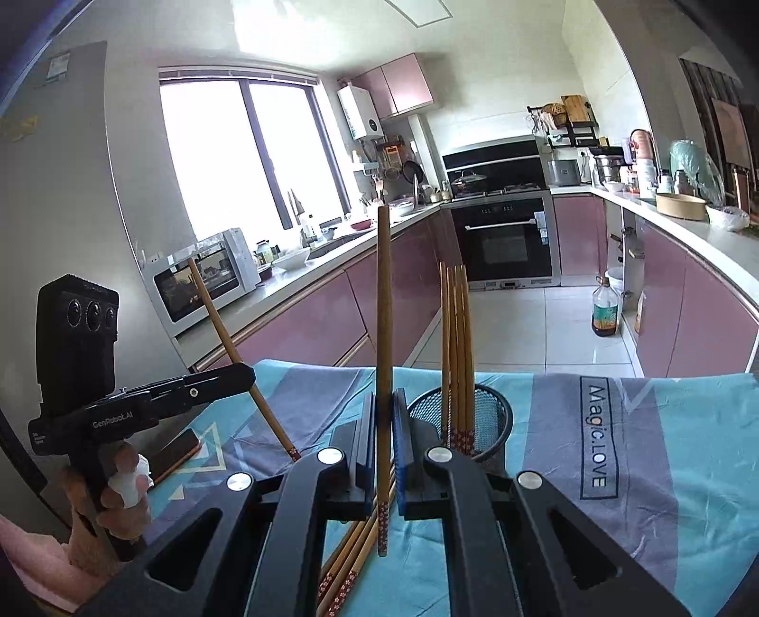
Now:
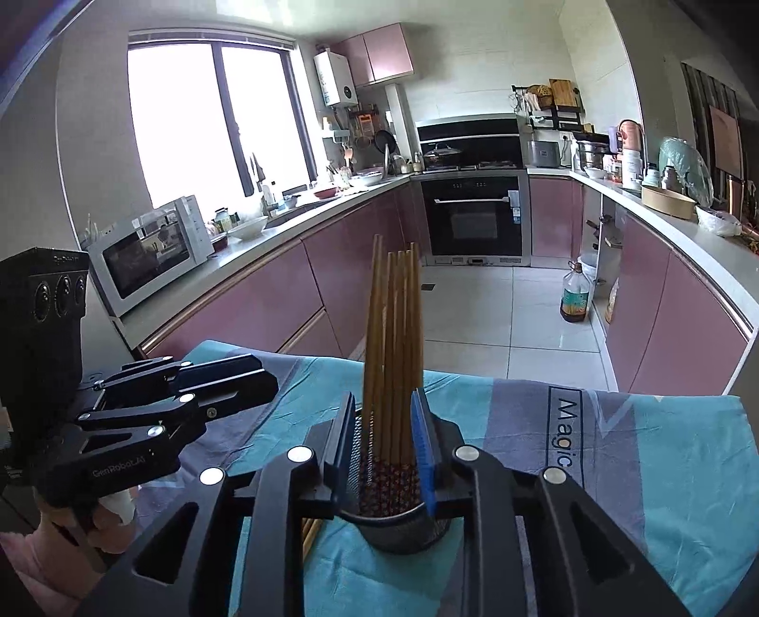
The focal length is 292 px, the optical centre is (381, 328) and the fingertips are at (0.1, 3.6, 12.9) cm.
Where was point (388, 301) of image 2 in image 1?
[451, 308]
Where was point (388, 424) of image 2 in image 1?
[456, 405]
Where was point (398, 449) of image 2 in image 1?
[464, 422]
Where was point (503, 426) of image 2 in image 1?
[543, 410]
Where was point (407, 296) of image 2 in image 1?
[462, 306]
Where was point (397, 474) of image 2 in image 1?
[464, 441]
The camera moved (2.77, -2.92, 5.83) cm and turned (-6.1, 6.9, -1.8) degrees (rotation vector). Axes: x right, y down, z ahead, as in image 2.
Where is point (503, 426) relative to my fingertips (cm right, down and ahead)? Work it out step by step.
Same point in image 1: (543, 410)
Lens distortion: too large to triangulate
Estimated depth ~ 26.0 cm
Right of the camera ~ 12.0 cm
Down from the camera ~ 9.7 cm
Offset = (right, down, depth) - fingertips = (12.0, 9.7, 26.0) - (0.1, 3.6, 12.9) = (11.9, 6.1, 13.1) cm
Is that point where the fingertips would close? no
